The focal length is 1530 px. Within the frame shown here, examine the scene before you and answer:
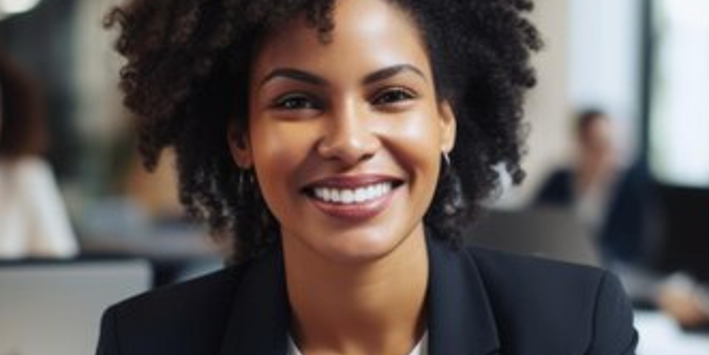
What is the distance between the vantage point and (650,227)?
7.04 m

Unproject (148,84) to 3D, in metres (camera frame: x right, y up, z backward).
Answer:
(-0.23, 0.10, -1.73)

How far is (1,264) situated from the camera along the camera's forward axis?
106 inches

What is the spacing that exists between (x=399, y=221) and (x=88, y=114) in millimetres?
8455

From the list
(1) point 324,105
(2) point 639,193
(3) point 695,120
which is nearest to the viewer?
(1) point 324,105

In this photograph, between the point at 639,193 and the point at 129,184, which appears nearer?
the point at 639,193

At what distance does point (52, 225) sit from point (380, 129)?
9.34ft

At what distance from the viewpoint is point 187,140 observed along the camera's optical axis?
1.78 metres

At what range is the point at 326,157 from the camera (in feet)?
5.19

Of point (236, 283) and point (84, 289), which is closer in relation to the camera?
point (236, 283)

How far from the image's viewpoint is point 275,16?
1588 mm

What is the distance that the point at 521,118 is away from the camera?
186 centimetres

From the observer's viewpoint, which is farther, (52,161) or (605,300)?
(52,161)

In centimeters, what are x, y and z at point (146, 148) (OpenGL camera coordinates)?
(-24, 3, -180)

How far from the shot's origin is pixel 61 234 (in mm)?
4339

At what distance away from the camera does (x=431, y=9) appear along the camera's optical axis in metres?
1.67

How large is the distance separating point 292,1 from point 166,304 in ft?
1.23

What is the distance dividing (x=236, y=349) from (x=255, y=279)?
10 cm

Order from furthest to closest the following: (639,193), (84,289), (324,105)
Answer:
(639,193) > (84,289) > (324,105)

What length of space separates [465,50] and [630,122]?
24.4 feet

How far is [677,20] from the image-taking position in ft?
28.3

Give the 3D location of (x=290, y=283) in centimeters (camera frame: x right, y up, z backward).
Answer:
(-7, -12, -174)

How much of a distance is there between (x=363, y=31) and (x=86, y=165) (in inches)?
333
